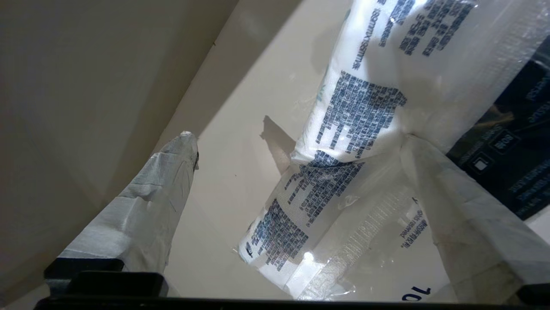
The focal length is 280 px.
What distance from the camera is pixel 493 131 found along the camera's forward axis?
0.109 metres

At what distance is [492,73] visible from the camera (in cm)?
10.4

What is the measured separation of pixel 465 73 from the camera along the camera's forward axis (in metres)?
0.108

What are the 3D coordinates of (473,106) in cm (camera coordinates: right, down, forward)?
(8.0, -2.2, 11.0)

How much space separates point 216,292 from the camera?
30.6 centimetres

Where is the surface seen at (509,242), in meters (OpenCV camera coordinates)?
(0.070, 0.024, 0.082)

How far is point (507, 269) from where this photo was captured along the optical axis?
0.246 ft

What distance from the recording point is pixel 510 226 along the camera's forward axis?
87 millimetres

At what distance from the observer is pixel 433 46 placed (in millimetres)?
105

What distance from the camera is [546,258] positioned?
77 millimetres

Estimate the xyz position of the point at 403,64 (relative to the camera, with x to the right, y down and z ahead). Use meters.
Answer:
(0.052, -0.038, 0.110)

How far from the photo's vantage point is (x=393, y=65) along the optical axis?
0.110m
